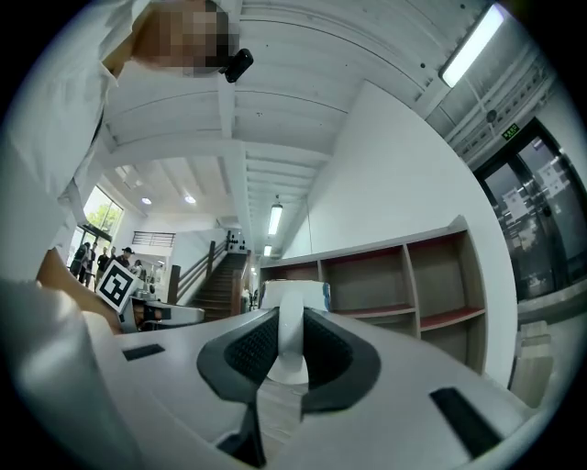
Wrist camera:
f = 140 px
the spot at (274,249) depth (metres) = 5.22
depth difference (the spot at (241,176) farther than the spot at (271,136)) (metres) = 0.35
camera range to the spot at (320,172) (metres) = 1.96
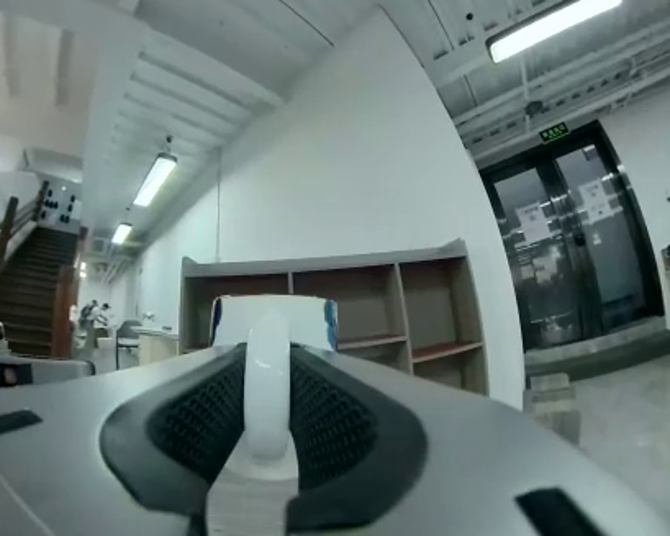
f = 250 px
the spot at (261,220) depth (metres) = 1.68
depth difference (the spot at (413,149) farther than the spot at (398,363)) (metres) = 0.31
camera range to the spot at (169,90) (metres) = 1.39
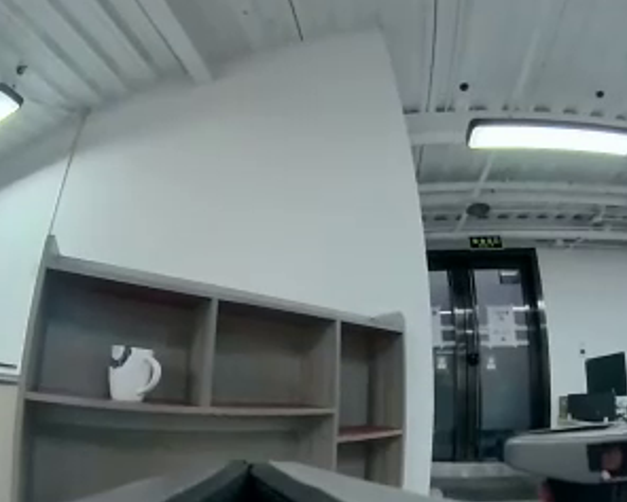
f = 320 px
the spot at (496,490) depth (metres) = 2.32
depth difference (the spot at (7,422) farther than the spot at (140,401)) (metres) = 0.31
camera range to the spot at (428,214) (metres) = 3.67
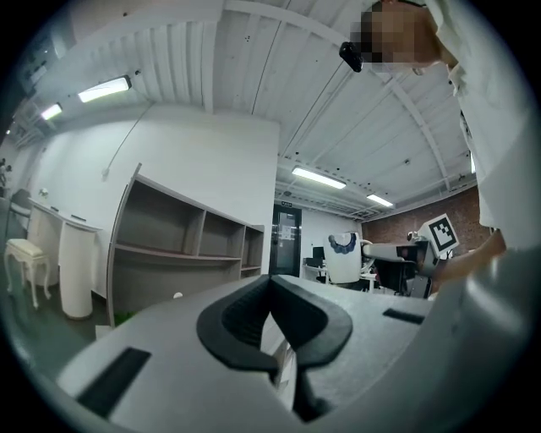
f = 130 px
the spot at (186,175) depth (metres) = 1.08
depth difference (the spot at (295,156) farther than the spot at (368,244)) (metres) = 2.18
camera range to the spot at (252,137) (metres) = 1.43
